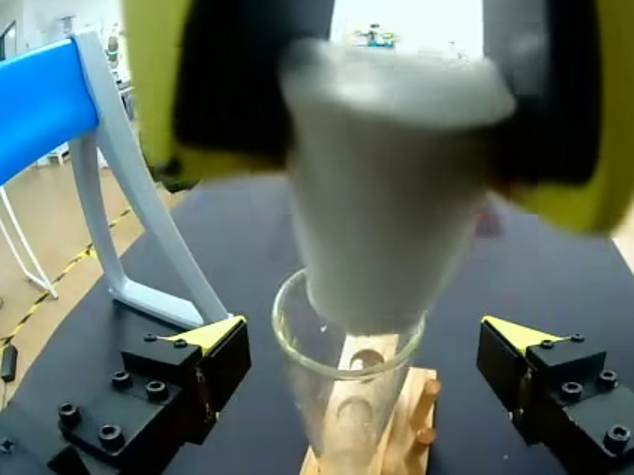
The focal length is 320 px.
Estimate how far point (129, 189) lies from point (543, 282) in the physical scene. 41.5 cm
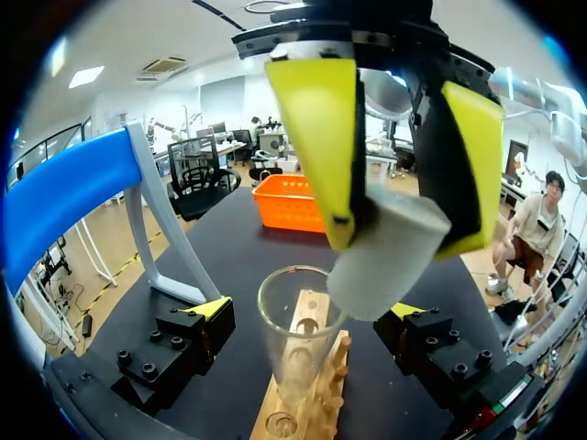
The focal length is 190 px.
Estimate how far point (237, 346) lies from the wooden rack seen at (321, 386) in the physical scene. 12.0 cm
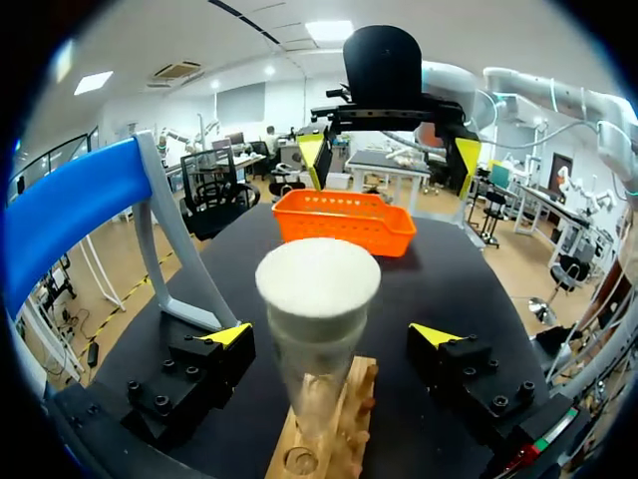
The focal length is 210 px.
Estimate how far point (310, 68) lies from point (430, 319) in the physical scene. 495.7 cm
